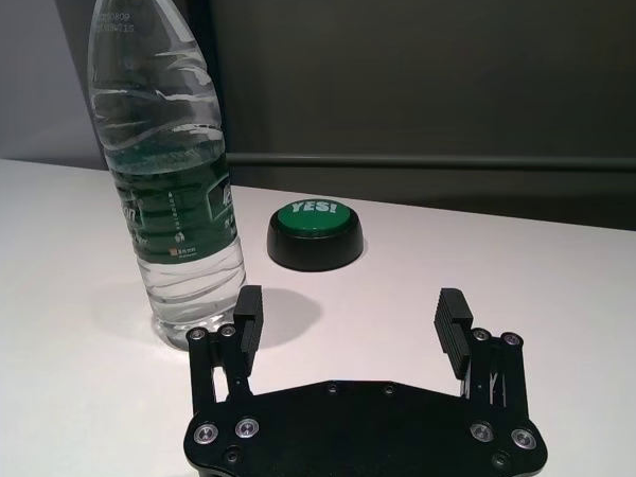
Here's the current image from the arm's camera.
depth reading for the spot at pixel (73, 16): 56.7 cm
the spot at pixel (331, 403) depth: 10.8 cm
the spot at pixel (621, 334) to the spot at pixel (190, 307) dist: 27.6 cm
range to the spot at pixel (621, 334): 26.6 cm
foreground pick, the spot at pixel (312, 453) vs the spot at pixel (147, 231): the spot at pixel (312, 453)
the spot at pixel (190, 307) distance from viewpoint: 25.0 cm
